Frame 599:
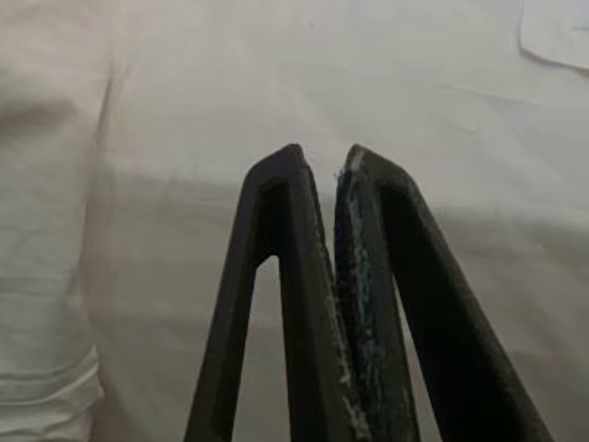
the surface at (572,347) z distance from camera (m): 0.383
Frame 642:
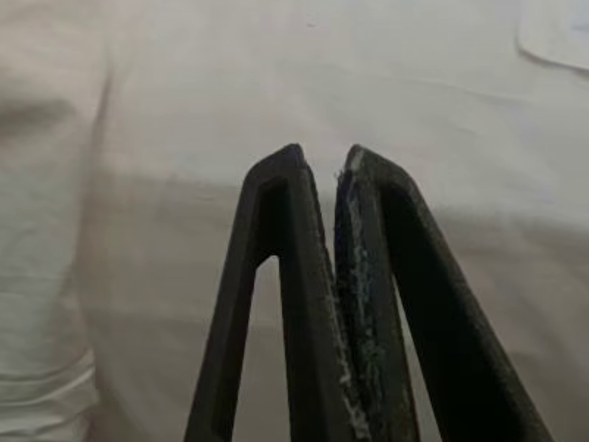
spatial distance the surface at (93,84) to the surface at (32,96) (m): 0.034
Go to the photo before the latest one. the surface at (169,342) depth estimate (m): 0.401
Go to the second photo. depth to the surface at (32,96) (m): 0.362
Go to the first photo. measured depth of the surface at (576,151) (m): 0.383
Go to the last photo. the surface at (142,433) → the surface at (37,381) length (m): 0.061
